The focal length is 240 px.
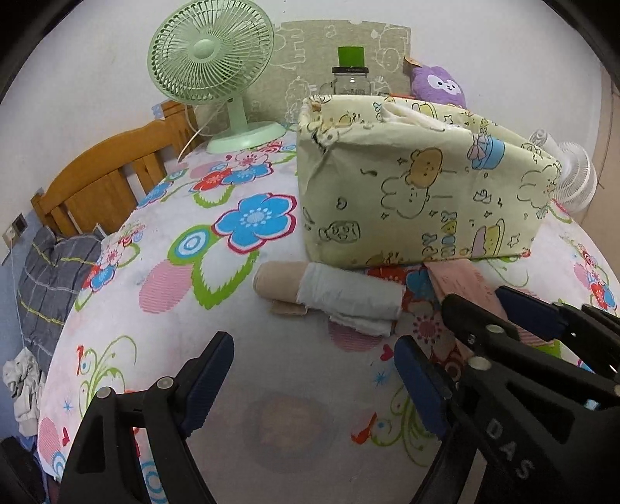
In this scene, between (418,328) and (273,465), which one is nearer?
(273,465)

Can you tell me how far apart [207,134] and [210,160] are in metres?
0.224

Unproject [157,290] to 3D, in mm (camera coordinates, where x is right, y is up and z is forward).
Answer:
(-131, -17, 171)

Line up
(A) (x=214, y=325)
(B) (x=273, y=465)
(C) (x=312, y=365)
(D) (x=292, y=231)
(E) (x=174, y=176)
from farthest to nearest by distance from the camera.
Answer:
(E) (x=174, y=176)
(D) (x=292, y=231)
(A) (x=214, y=325)
(C) (x=312, y=365)
(B) (x=273, y=465)

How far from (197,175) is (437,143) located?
0.357 metres

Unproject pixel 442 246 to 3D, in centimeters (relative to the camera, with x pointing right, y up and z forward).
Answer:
(9.0, 1.7, 14.7)

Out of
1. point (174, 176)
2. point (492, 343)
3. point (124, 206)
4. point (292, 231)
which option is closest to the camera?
point (492, 343)

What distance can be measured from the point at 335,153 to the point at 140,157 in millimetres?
705

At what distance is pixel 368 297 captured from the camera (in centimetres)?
13.1

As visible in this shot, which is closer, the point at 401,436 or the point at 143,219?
the point at 401,436

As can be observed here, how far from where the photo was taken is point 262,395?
0.113 metres

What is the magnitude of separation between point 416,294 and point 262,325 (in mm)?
102

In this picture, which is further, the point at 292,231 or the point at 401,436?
the point at 292,231

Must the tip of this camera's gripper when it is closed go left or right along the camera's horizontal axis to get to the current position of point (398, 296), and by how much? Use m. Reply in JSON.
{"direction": "right", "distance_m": 0.048}

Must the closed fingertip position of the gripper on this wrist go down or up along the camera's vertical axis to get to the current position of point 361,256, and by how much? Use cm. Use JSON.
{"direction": "up", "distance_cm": 4.4}

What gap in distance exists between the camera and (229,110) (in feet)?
1.272

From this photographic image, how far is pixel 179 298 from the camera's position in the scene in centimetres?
16.3

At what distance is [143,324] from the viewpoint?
147 mm

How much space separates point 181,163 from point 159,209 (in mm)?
199

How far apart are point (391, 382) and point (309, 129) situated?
0.131 m

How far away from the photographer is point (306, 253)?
183 millimetres

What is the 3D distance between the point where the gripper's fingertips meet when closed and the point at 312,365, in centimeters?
1.8

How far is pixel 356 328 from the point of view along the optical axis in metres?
0.131

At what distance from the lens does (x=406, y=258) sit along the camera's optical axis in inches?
6.08

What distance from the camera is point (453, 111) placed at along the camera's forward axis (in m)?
0.192

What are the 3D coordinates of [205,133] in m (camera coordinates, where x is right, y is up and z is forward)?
(-0.283, 0.365, 0.510)

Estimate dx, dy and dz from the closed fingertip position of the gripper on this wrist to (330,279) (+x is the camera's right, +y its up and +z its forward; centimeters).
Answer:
(1.1, 3.0, 1.2)
